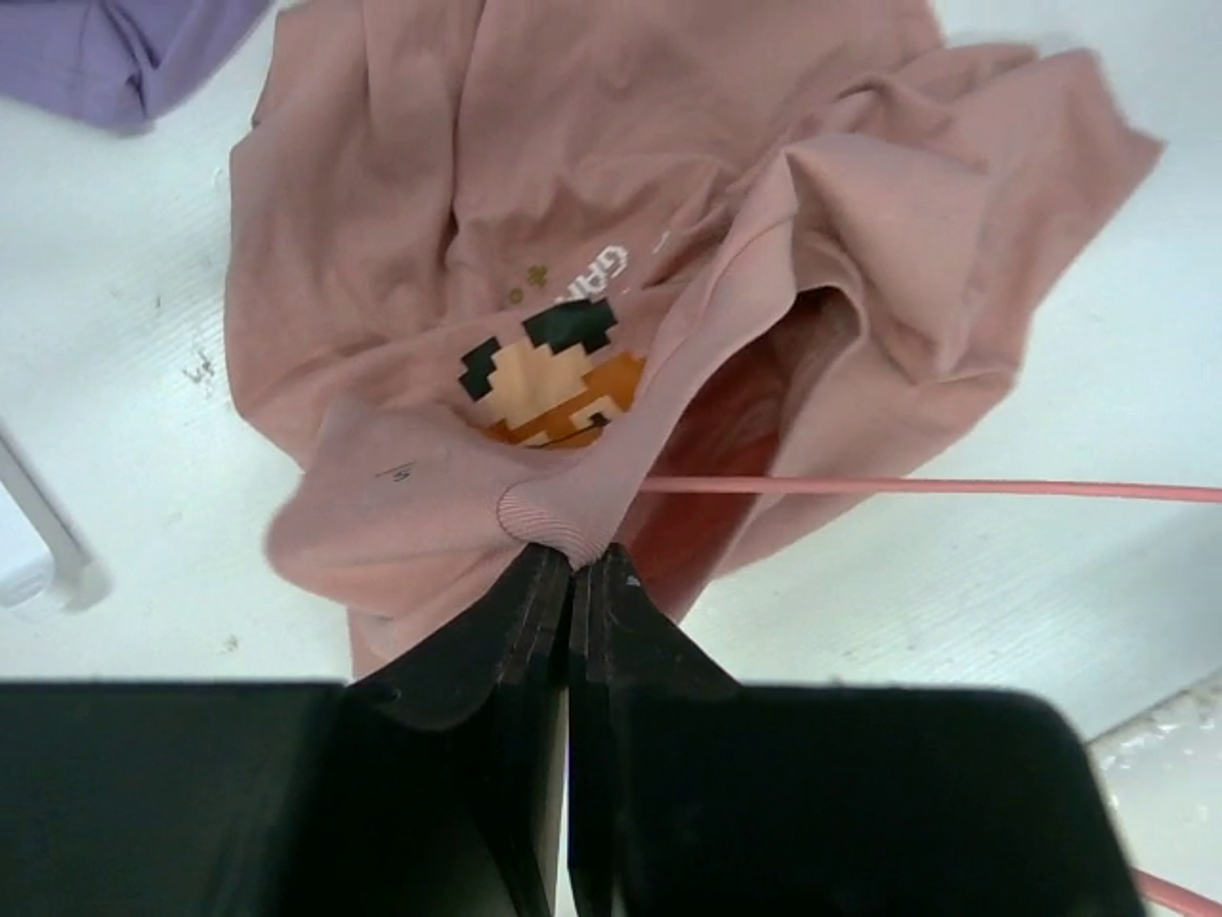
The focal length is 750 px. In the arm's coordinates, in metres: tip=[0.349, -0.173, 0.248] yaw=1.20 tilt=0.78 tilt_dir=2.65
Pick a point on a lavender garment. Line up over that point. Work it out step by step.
Lavender garment: at (100, 62)
Spot straight below the gripper: (538, 456)
Offset right in the image ≈ -0.186 m
Offset up in the image ≈ 0.169 m
Image right, in the arm's axes = (cos(yaw), sin(yaw)) = (cos(1.20), sin(1.20)) = (0.362, 0.932)
Image up, in the arm's axes = (-sin(yaw), cos(yaw)) = (-0.932, 0.362)
Move = offset right × image right + offset up × image up = -0.186 × (0.362, 0.932) + 0.169 × (-0.932, 0.362) = (-0.225, -0.112) m
Target = tip + move = (0.349, -0.173) + (-0.225, -0.112) = (0.124, -0.285) m
Distance to move = √((-0.225)² + (-0.112)²) = 0.251 m
Lined up before moving (within 0.02 m)? 0.251 ≥ 0.02, so no
